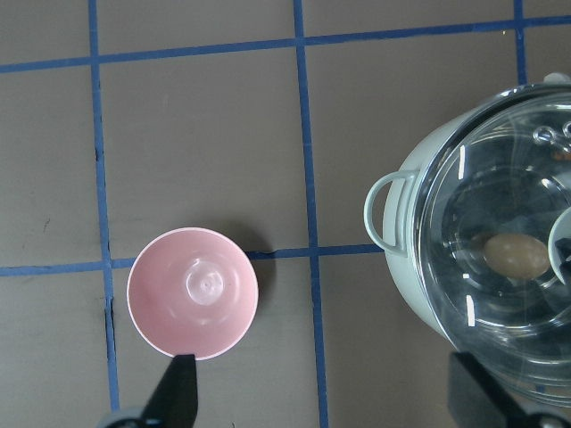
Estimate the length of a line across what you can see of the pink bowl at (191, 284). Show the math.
Real span ≈ 13.3 cm
Edges: (128, 286), (257, 299)
Apparent span = √((257 − 128)² + (299 − 286)²) = 130 px
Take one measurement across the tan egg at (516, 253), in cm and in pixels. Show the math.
Real span ≈ 4.1 cm
Edges: (516, 234), (516, 278)
Apparent span = 278 − 234 = 44 px
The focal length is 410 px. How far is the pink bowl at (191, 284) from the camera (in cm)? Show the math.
Distance = focal length × real span / apparent span = 410 × 13.3 / 130 = 41.9 cm
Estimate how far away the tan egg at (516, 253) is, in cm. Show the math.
Distance = focal length × real span / apparent span = 410 × 4.1 / 44 = 38.2 cm
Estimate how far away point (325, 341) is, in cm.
46.5
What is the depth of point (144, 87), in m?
0.478
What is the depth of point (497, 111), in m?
0.329
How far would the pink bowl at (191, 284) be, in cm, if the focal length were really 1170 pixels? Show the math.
Distance = focal length × real span / apparent span = 1170 × 13.3 / 130 = 119.7 cm
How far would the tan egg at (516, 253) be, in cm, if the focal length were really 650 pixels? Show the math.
Distance = focal length × real span / apparent span = 650 × 4.1 / 44 = 60.6 cm
